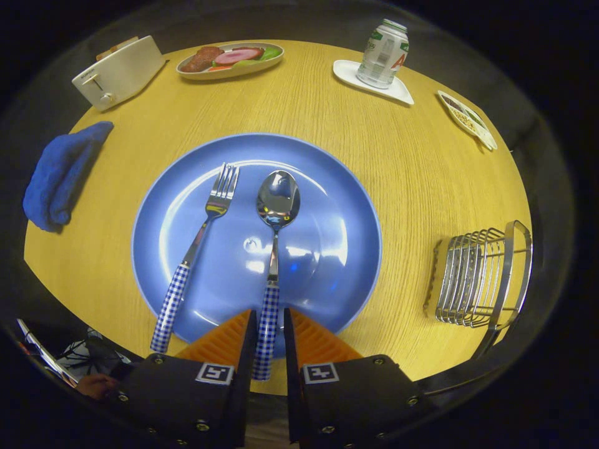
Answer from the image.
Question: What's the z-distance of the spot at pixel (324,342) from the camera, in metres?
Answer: Approximately 0.095 m

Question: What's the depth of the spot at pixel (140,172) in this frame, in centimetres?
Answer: Approximately 17.4 cm

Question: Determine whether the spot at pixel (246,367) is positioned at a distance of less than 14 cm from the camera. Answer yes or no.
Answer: Yes

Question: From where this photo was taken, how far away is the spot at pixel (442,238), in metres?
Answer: Approximately 0.190 m

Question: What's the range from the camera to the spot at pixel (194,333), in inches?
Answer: Approximately 4.9 in

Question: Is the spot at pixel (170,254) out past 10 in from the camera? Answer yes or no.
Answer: No

